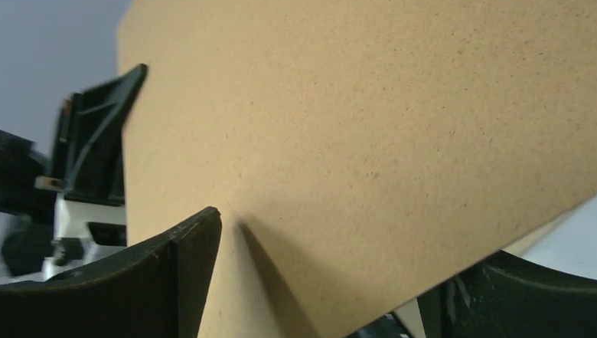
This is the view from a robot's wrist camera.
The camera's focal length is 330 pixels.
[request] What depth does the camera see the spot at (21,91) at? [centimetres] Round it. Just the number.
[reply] 57
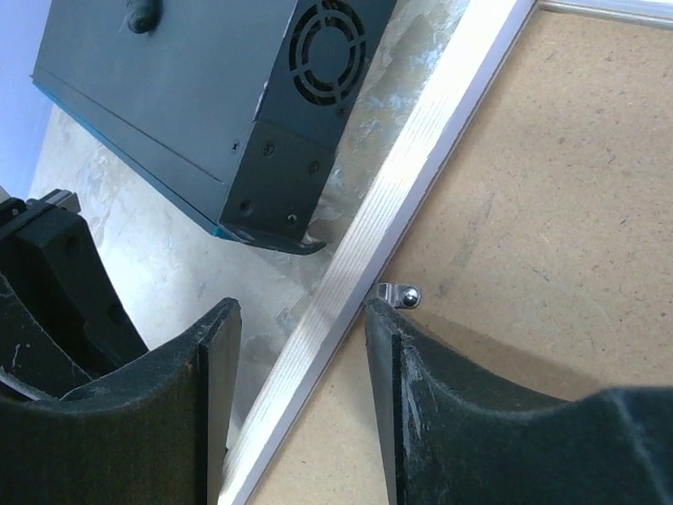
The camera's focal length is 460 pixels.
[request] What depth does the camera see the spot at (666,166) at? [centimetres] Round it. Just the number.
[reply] 11
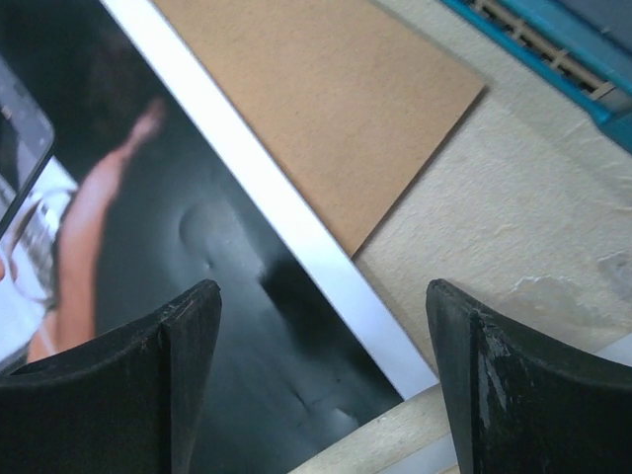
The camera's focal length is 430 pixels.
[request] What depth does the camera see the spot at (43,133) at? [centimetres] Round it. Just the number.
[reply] 20
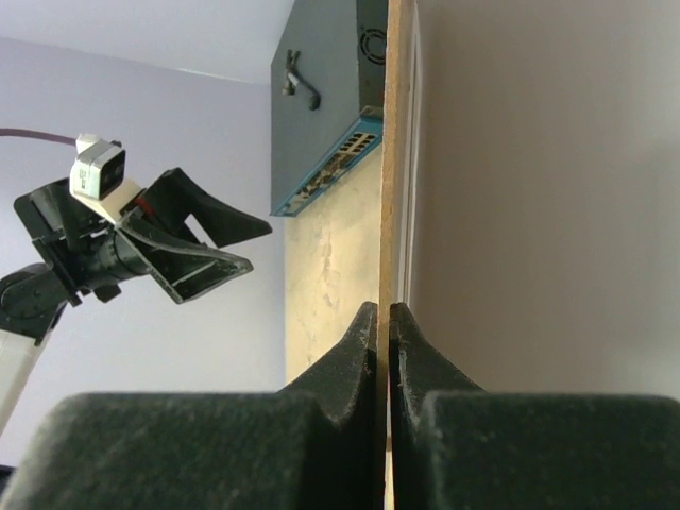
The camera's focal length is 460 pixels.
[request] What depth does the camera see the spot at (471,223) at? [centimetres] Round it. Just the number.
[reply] 33
